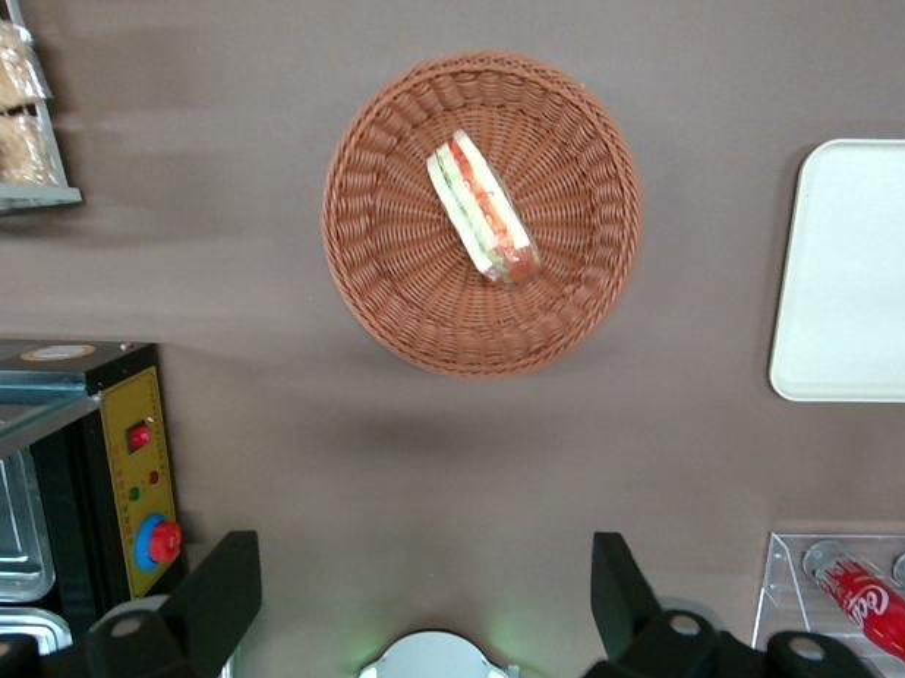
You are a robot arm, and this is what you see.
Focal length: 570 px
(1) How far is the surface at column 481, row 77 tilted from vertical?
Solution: roughly 25°
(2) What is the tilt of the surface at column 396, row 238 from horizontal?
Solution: roughly 1°
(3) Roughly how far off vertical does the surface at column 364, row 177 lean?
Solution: roughly 32°
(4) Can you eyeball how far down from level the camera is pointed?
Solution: roughly 77°
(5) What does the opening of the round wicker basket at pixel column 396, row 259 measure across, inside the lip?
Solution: roughly 27.4 cm
